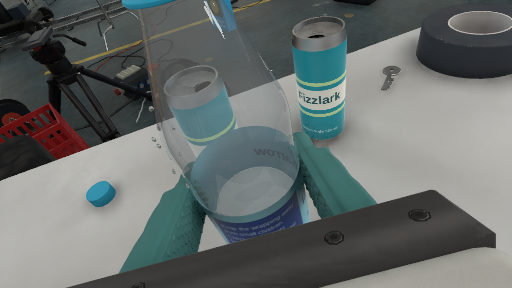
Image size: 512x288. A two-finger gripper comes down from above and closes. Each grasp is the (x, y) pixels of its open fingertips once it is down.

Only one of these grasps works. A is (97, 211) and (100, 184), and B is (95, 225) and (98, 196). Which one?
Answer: A

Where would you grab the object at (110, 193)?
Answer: [[85, 210], [120, 181]]

